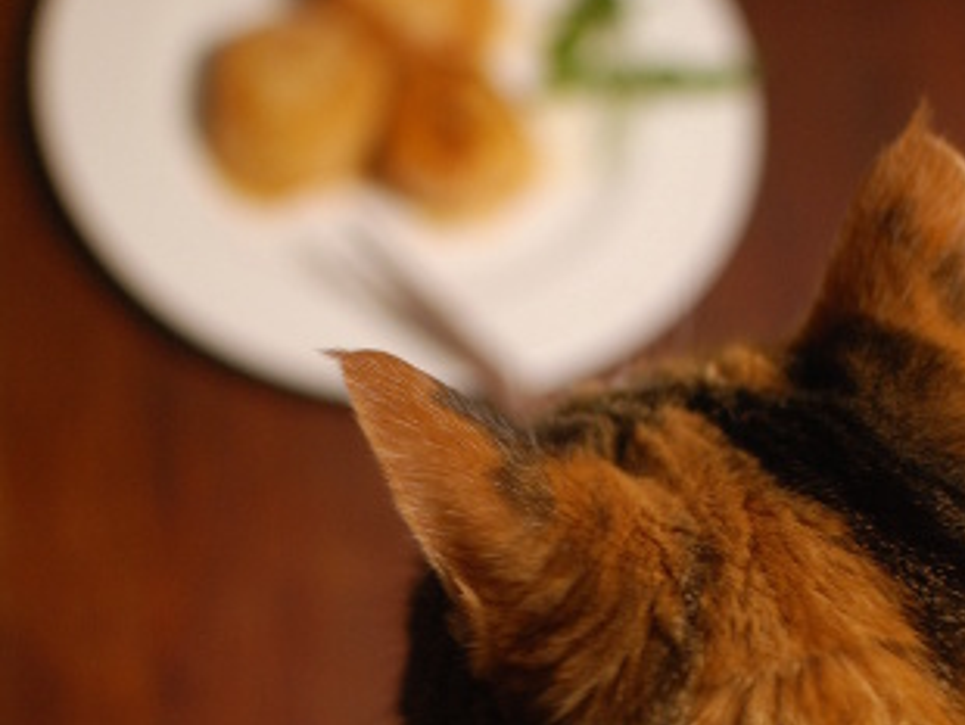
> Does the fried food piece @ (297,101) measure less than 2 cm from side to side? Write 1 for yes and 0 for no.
0
